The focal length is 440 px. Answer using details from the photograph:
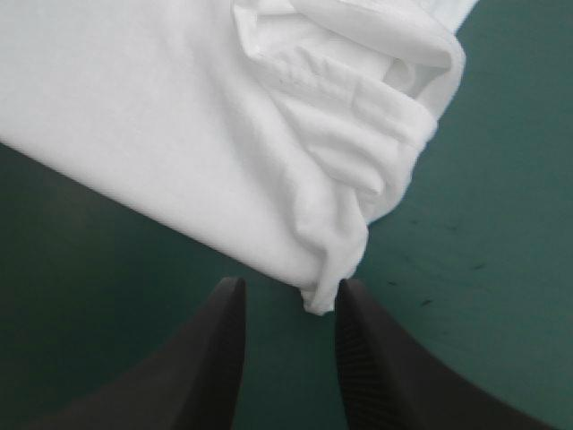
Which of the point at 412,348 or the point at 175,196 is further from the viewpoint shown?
the point at 175,196

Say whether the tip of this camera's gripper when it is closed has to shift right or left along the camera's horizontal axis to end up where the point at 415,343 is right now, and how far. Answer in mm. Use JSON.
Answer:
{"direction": "right", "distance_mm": 24}

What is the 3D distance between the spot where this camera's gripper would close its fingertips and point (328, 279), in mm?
102

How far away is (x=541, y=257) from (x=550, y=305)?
2.3 centimetres

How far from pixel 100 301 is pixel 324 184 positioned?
0.458ft

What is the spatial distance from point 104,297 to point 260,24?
177mm

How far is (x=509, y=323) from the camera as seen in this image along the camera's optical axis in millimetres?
219

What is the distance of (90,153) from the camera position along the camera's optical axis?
257 mm

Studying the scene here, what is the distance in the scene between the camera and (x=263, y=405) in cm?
22.9

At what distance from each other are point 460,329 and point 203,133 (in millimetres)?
170

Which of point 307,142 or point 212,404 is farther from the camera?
point 307,142

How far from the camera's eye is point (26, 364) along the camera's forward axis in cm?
24.7

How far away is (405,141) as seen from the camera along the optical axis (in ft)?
0.752

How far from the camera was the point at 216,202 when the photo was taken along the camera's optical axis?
0.796ft

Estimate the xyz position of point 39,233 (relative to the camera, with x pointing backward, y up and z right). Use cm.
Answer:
(-25.7, -2.2, -14.1)

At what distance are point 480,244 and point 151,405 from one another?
0.659 ft

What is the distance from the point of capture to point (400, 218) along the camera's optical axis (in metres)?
0.233

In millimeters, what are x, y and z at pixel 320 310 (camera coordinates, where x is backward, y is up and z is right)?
(-226, -59, 18)

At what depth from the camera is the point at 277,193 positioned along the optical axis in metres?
0.239

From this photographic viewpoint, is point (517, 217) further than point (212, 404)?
Yes

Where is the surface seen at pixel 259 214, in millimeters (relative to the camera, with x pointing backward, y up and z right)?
(-240, -11, -14)

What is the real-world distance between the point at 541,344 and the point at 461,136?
0.359 ft

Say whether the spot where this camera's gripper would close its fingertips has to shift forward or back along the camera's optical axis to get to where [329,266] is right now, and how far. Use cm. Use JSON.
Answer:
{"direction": "forward", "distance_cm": 10.0}

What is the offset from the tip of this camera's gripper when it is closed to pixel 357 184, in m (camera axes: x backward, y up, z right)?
(-0.106, 0.037, 0.036)

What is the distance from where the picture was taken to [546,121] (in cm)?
23.0
